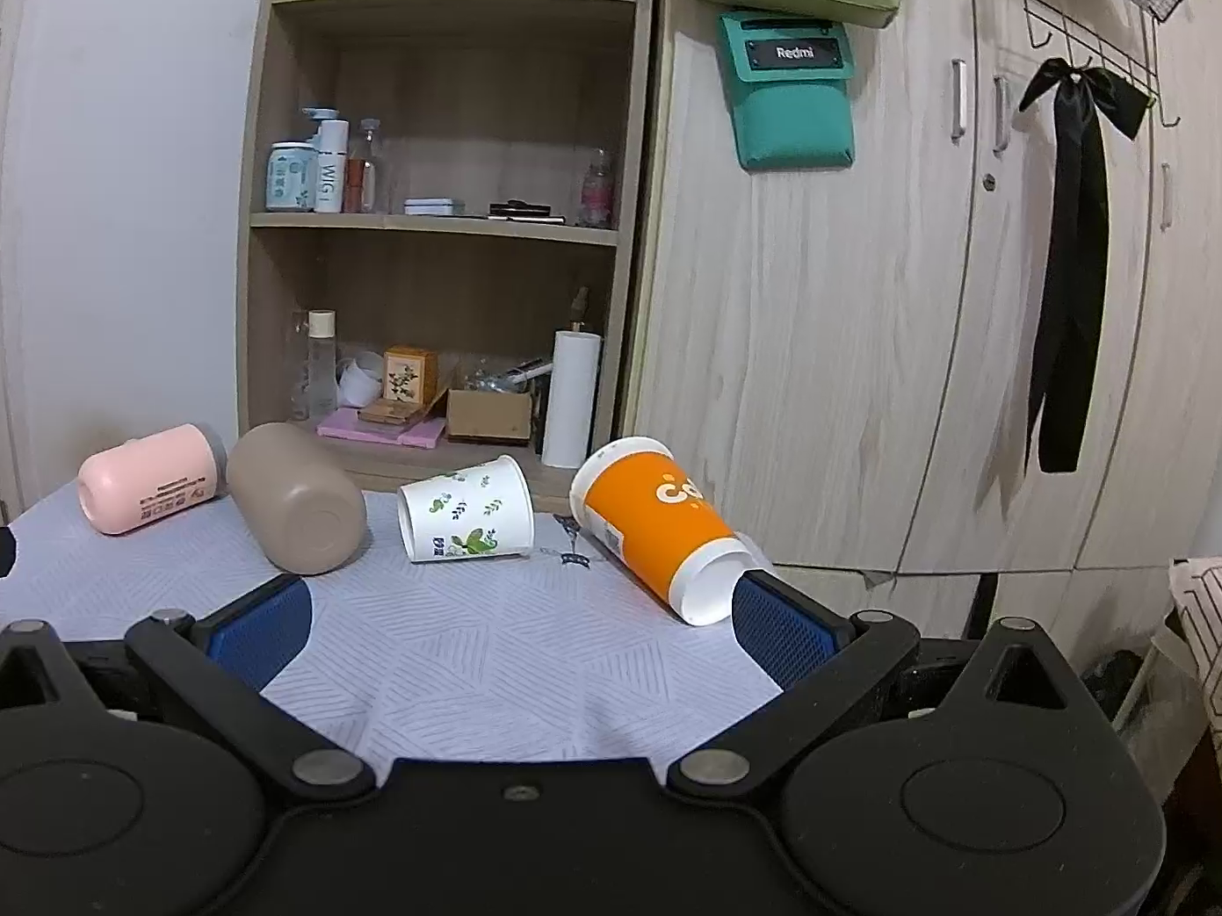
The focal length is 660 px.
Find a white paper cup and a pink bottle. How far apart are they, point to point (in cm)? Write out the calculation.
White paper cup: at (471, 513), depth ≈ 42.4 cm
Pink bottle: at (139, 481), depth ≈ 40.8 cm
Gap in the image plane ≈ 23.8 cm
Depth gap = 42.4 - 40.8 = 1.6 cm
Total distance = √(gap in the image plane² + depth gap²) = √(23.8² + 1.6²) = 23.9 cm
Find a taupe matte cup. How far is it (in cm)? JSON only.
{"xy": [300, 505], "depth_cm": 38.0}
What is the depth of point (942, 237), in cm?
61.1
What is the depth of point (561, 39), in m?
0.81
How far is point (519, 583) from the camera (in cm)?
42.6
